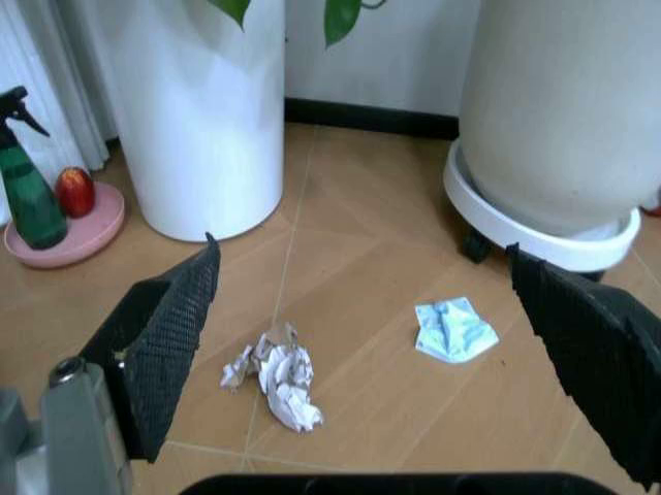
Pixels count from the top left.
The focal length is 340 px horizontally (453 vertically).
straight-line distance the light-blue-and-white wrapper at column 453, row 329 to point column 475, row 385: 8.1 cm
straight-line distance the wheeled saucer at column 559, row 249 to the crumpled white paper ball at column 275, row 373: 54.7 cm
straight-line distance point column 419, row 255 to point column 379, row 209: 14.3 cm
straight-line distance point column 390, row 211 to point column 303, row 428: 47.1 cm
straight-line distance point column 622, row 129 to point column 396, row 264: 40.3 cm
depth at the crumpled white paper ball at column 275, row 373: 48.0 cm
